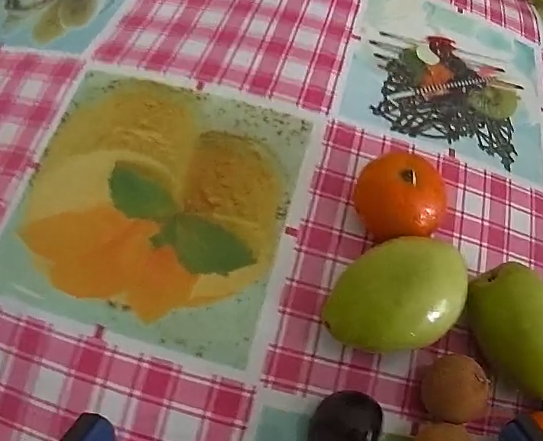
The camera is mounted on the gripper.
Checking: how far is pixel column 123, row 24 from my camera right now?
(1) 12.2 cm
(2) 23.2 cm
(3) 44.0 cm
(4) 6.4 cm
2
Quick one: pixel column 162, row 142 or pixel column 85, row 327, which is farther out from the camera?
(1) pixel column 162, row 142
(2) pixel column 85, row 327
1
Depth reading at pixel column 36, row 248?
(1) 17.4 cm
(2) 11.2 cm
1
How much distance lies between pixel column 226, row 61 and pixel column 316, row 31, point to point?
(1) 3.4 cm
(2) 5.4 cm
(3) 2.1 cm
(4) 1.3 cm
2
